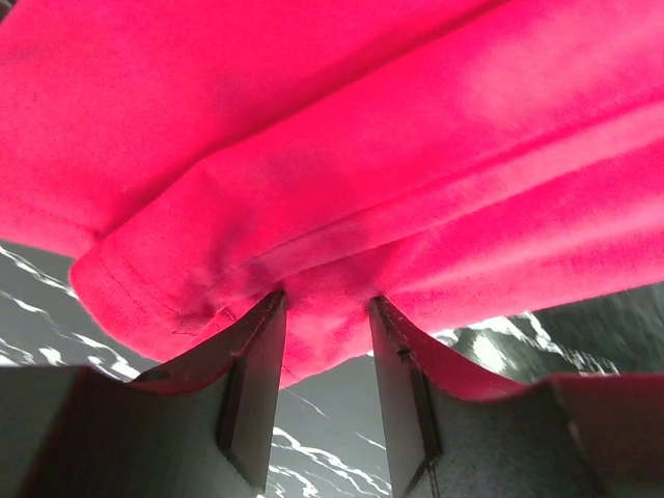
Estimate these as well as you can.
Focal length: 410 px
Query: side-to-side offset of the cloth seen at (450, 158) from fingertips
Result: Right: 0.034 meters.
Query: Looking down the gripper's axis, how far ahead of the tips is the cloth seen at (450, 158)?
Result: 0.009 meters.
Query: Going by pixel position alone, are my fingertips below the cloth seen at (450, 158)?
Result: Yes.
